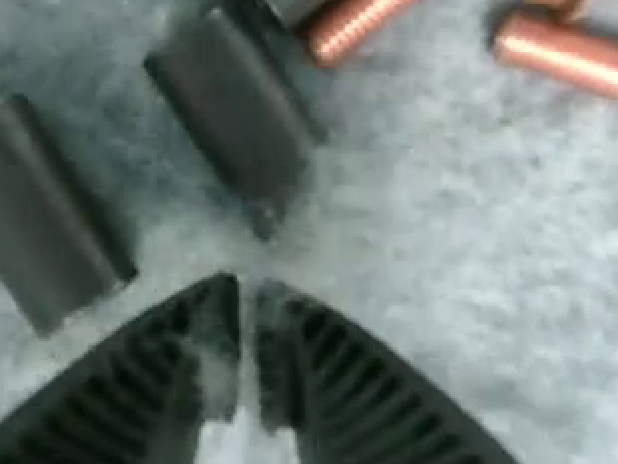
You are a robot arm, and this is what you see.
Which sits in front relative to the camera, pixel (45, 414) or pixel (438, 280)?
pixel (45, 414)
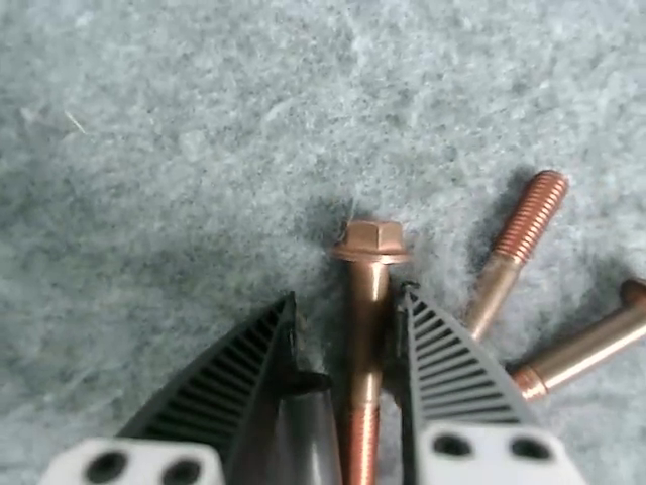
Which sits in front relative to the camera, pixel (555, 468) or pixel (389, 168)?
pixel (555, 468)
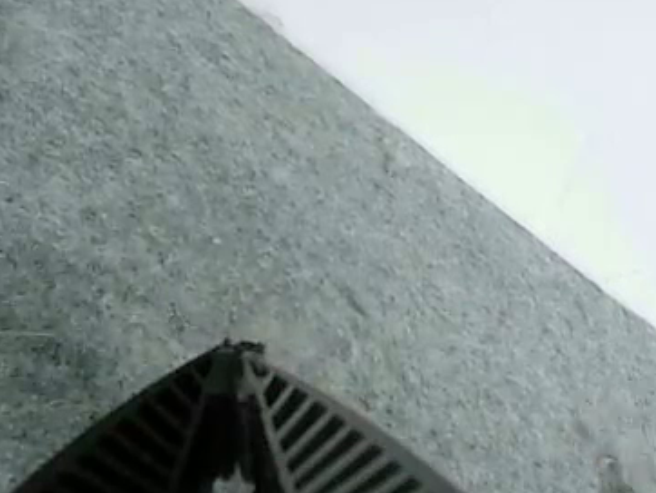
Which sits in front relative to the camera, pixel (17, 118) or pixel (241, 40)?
pixel (17, 118)
